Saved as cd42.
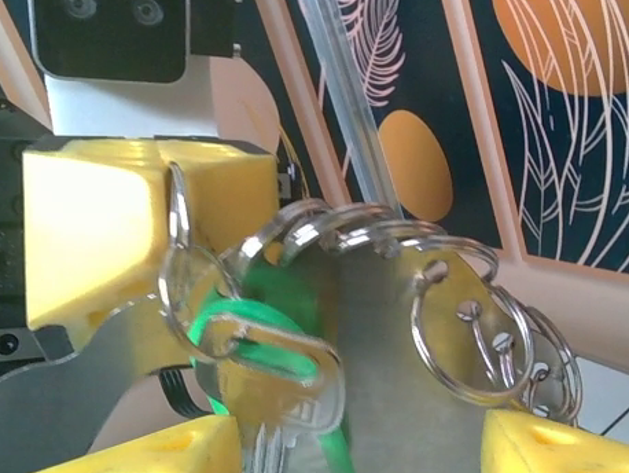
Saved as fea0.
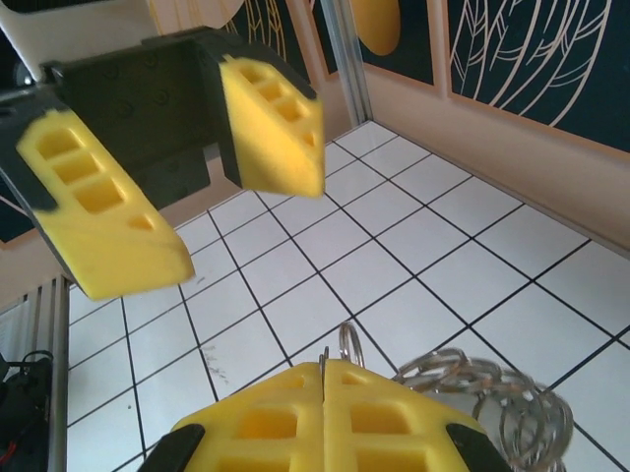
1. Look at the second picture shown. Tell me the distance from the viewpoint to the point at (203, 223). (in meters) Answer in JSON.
{"result_m": 0.758}
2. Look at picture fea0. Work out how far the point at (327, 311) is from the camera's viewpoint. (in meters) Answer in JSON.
{"result_m": 0.527}
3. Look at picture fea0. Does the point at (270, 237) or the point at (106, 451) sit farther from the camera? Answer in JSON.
{"result": "point at (270, 237)"}
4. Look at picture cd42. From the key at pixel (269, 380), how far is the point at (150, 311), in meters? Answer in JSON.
{"result_m": 0.025}
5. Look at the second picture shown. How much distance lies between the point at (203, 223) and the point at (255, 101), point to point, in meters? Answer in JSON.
{"result_m": 0.648}
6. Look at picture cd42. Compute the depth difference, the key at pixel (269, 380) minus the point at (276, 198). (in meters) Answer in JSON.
{"result_m": -0.026}
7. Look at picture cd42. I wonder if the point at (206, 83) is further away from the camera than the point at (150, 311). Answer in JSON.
{"result": true}
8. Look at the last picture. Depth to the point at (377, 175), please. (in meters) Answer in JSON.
{"result_m": 0.703}
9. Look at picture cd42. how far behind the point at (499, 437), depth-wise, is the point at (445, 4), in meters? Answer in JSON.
{"result_m": 0.542}
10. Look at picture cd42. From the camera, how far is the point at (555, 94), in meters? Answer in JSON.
{"result_m": 0.544}
